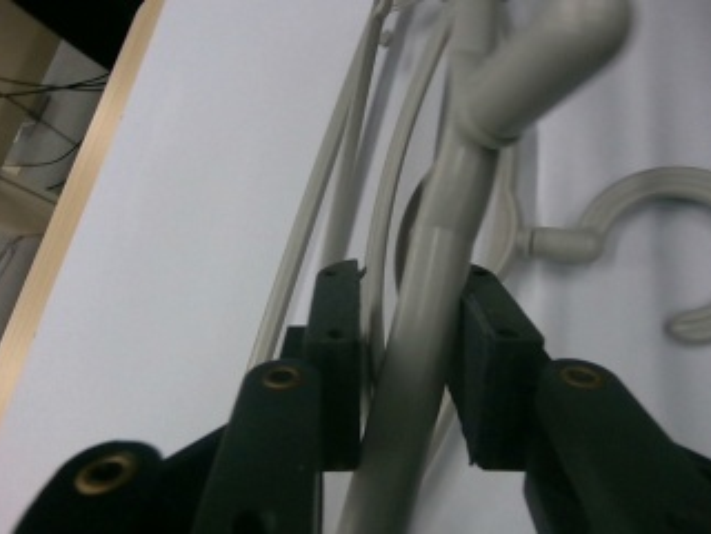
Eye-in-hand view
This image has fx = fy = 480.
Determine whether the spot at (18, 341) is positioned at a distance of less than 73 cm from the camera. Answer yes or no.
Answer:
Yes.
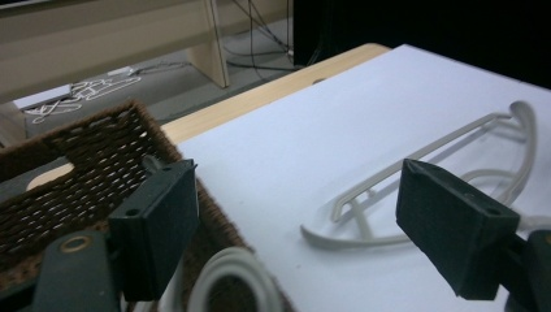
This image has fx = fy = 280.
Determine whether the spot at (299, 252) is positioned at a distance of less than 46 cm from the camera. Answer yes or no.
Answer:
Yes.
